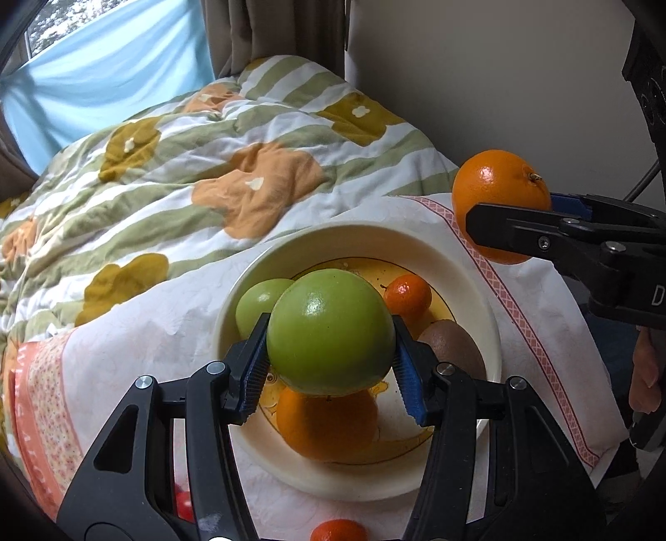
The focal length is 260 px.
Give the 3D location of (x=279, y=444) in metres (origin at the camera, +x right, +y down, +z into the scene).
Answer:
(-0.033, 0.121, 0.127)

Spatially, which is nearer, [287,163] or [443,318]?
[443,318]

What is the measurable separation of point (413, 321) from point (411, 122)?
0.924 m

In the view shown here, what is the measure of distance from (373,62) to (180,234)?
0.992m

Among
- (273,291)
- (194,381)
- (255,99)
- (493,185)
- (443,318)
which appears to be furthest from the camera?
(255,99)

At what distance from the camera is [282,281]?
153 mm

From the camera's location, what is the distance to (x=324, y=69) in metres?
0.721

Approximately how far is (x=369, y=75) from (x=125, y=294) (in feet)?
3.812

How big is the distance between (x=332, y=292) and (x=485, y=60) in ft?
2.582

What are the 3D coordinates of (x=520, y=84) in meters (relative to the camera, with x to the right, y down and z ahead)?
(0.486, -0.438, 0.410)

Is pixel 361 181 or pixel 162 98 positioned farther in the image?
pixel 162 98

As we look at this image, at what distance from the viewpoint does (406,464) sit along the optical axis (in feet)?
0.413

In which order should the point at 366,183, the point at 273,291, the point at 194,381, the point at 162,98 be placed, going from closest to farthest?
the point at 194,381 → the point at 273,291 → the point at 366,183 → the point at 162,98

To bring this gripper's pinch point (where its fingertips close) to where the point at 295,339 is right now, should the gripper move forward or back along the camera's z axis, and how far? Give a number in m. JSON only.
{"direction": "back", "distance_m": 0.050}

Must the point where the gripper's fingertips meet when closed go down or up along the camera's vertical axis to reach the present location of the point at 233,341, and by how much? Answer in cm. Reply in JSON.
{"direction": "down", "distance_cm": 2.3}

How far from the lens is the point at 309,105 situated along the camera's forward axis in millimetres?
708

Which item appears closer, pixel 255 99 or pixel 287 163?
pixel 287 163

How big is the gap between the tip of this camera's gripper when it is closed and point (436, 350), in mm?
73

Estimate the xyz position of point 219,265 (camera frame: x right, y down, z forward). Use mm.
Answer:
(-109, 11, 231)

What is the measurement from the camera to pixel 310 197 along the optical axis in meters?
0.505

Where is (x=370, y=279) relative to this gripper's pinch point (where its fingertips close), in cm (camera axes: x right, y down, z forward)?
(3.1, -1.5, 7.3)

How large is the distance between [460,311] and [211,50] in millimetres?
1190

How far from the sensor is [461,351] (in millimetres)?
140

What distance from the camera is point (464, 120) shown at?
64.7 cm

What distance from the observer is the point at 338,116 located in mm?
657

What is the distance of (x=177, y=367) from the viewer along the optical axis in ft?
0.527

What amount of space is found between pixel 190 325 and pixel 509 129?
804 millimetres
